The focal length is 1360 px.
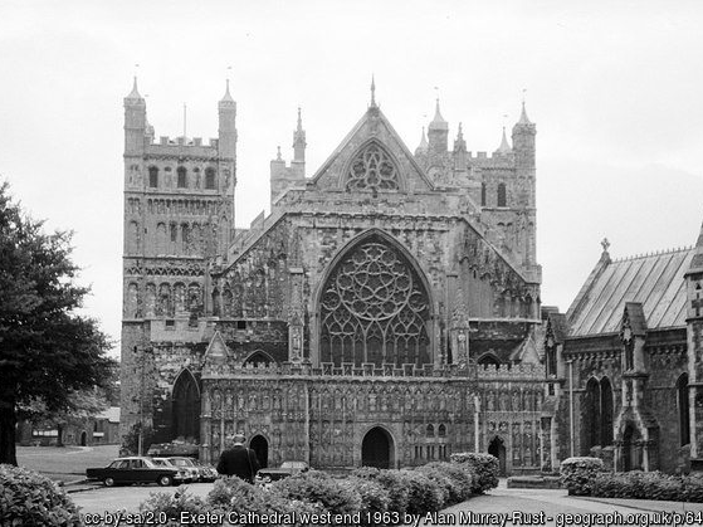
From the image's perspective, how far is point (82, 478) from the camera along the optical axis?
197 feet

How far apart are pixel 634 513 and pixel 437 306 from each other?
145ft

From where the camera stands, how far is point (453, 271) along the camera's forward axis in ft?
253

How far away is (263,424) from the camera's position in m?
72.3

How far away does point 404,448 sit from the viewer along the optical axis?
73012mm

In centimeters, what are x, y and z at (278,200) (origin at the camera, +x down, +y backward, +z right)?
(-360, -7786, -418)

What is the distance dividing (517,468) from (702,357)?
93.1 ft

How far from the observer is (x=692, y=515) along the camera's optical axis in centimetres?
3110

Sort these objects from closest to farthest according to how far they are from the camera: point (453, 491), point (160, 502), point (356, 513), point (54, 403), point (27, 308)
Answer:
point (160, 502) → point (356, 513) → point (453, 491) → point (27, 308) → point (54, 403)

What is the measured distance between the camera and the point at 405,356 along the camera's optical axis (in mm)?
76576

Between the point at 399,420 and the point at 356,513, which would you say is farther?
the point at 399,420

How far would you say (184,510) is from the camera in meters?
19.8

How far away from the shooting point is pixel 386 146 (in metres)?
78.1

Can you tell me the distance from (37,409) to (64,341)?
45.0 feet

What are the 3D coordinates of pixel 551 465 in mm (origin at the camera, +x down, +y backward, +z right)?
(8351, -56066, 8247)

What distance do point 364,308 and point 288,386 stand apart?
6987 millimetres

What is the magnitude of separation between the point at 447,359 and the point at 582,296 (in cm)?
1797

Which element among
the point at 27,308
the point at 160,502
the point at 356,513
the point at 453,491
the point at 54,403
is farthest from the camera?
the point at 54,403

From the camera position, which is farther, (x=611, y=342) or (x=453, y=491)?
(x=611, y=342)

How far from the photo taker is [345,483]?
86.3 feet

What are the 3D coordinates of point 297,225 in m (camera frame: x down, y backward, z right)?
(-2.11, -75.86, -3.02)

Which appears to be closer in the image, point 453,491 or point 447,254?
point 453,491

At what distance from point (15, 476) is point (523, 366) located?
56299mm
